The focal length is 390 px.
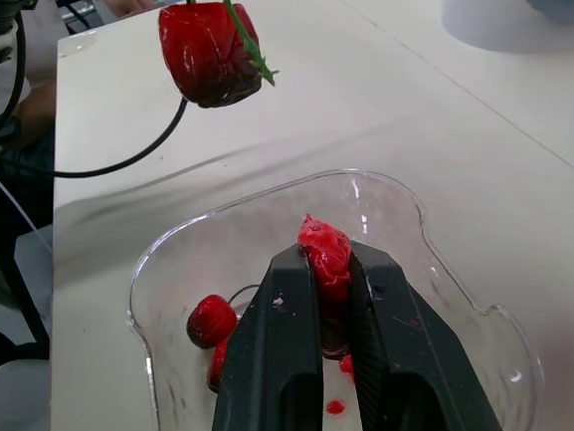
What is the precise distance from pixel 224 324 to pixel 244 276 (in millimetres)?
47

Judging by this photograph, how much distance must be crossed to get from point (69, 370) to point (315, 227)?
0.239m

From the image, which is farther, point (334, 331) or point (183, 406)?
point (183, 406)

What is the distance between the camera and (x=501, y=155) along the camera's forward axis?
30.5 centimetres

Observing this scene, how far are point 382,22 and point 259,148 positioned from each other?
24.5 cm

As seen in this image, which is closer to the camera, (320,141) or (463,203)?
(463,203)

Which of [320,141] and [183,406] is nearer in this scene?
[183,406]

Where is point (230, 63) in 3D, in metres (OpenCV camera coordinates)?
(-0.017, -0.044, 0.114)

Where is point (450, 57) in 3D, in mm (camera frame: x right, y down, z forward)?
(169, -164, 404)

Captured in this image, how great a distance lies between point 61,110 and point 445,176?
17.29 inches

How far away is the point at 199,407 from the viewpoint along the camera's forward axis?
0.219 metres

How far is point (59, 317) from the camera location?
11.12 inches

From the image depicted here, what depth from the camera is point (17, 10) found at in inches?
9.88

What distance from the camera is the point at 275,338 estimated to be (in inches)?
2.40

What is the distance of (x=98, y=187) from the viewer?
0.367m

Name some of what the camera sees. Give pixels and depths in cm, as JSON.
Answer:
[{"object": "thin green stem", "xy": [246, 35], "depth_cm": 11.5}]

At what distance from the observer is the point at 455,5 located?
1.344ft

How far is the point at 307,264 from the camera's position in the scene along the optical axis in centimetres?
7.9
